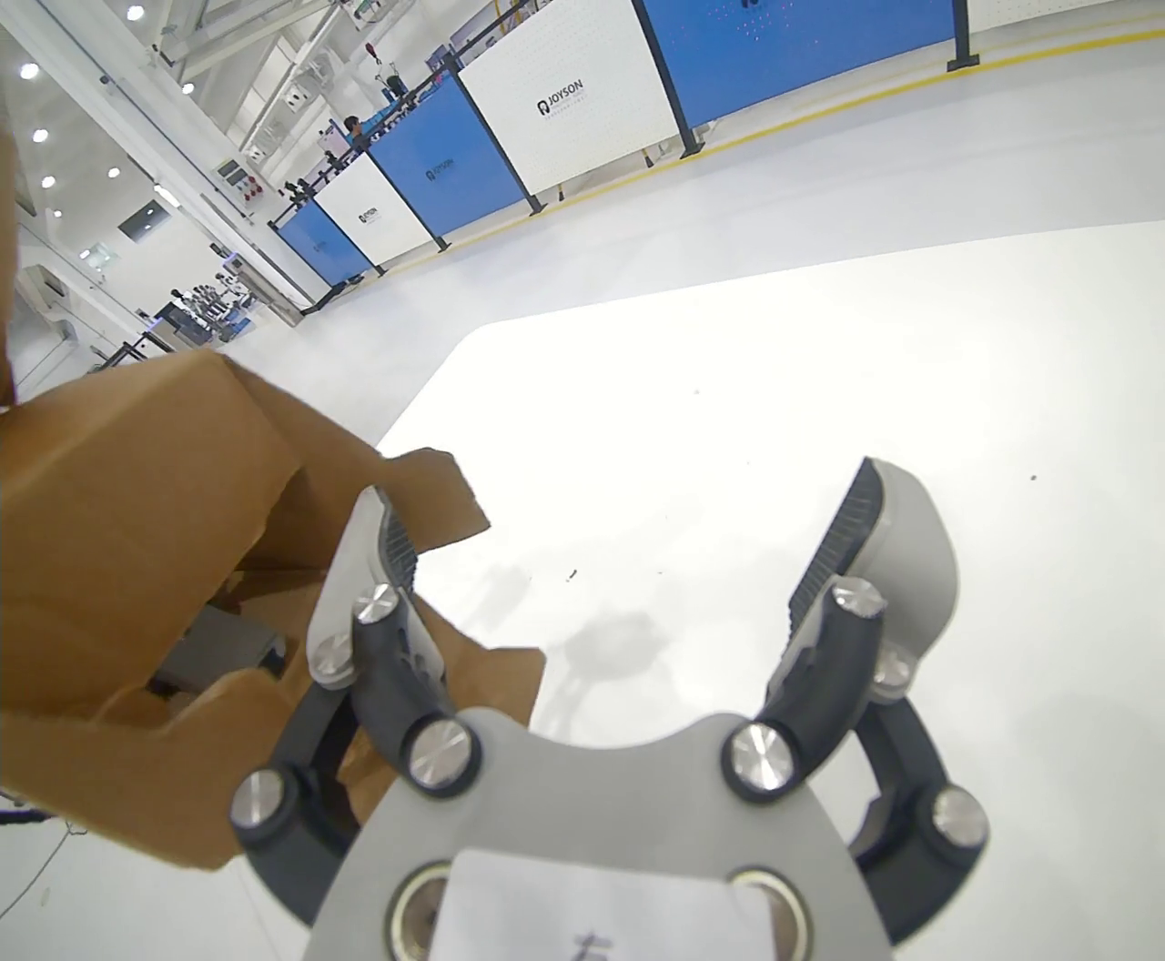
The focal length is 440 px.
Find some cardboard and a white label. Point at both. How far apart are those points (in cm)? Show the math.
Cardboard: pixel (156, 489), depth ≈ 8.4 cm
White label: pixel (503, 905), depth ≈ 4.4 cm
Offset in the image plane ≈ 9.1 cm
Depth offset = 8.4 - 4.4 = 4.0 cm
Total distance = √(offset in the image plane² + depth offset²) = √(9.1² + 4.0²) = 9.9 cm
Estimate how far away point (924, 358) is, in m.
0.34
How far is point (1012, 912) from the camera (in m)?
0.16
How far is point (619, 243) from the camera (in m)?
2.55
